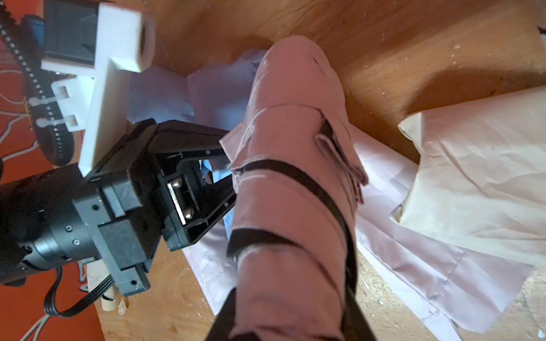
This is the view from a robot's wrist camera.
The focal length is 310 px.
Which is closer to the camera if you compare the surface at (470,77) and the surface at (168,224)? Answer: From the camera's viewpoint, the closer of the surface at (470,77) and the surface at (168,224) is the surface at (470,77).
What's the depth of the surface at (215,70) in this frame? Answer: The depth at the surface at (215,70) is 0.246 meters.
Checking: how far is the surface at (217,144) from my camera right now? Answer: The surface at (217,144) sits 0.202 meters from the camera.
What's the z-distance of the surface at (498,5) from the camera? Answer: Along the camera's viewing axis, the surface at (498,5) is 0.152 meters out.
